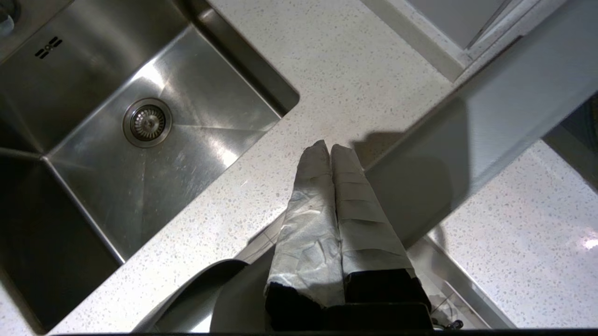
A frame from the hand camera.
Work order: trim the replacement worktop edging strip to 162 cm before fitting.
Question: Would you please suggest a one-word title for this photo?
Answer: Countertop

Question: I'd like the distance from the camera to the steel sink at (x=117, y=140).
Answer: 67.2 cm

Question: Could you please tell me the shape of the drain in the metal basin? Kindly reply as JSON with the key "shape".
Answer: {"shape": "round"}

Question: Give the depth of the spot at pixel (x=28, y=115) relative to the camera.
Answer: 59.1 cm

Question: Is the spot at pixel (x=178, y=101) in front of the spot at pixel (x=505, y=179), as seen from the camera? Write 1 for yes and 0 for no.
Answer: 0

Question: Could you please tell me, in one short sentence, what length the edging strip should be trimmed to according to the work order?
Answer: The edging strip should be trimmed to 162 cm.

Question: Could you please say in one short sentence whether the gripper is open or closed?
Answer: The gripper is closed.

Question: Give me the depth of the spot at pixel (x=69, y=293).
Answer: 51.4 cm

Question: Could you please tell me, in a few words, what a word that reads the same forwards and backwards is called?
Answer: A palindrome

